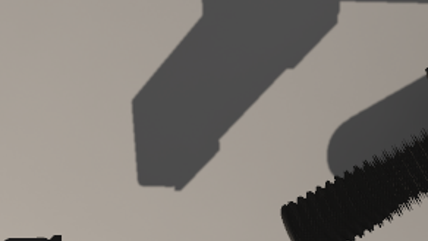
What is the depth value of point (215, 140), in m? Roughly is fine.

0.16 meters or so.

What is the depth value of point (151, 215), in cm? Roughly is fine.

Roughly 17 centimeters from the viewpoint.

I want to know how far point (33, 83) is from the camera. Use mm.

Depth: 164 millimeters.

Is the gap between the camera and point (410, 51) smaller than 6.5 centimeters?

no

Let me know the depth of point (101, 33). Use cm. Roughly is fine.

The depth is 16 centimeters.

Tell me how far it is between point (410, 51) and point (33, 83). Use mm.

Around 98 millimeters, point to point.

